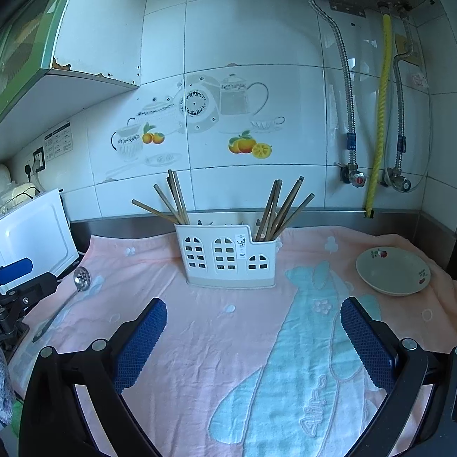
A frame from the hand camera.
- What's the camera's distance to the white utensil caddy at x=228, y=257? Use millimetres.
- 406 millimetres
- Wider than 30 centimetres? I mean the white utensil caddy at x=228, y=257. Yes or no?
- no
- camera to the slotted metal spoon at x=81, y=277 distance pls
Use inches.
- 16.5 inches
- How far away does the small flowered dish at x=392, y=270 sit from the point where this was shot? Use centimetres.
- 42.9 centimetres
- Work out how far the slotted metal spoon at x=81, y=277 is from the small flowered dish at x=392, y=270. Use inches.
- 30.2 inches
